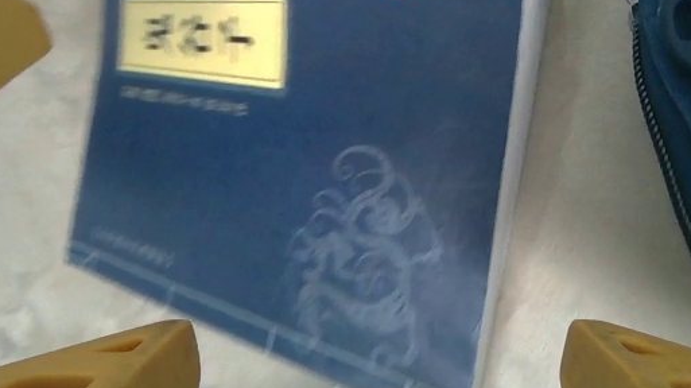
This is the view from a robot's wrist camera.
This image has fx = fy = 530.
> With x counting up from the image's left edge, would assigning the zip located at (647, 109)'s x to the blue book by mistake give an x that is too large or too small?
too large
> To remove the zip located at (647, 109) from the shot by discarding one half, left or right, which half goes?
right
